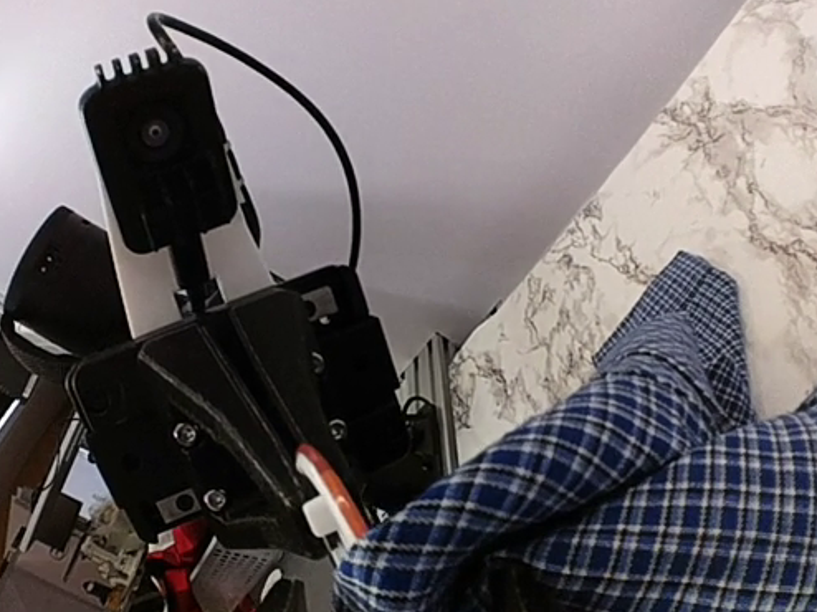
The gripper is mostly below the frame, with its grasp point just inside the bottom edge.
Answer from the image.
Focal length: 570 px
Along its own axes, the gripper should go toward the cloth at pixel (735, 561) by 6.2 centimetres to the right and 1.1 centimetres up.
